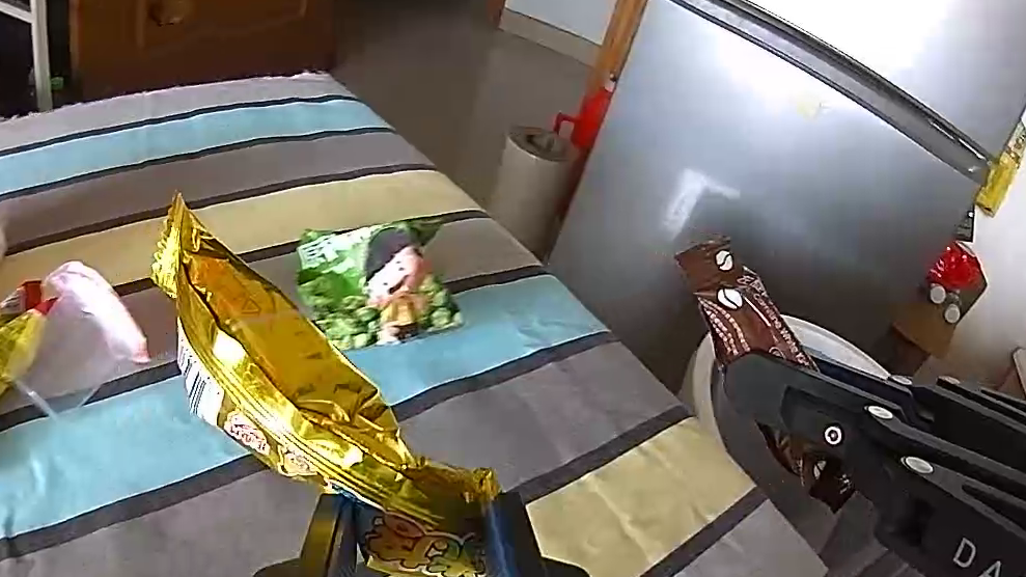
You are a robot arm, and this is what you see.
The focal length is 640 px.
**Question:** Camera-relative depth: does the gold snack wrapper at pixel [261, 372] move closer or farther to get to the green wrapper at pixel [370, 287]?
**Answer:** Farther.

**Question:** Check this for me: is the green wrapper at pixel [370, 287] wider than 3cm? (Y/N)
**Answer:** Y.

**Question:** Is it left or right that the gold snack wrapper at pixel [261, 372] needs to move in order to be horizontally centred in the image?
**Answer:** Right.

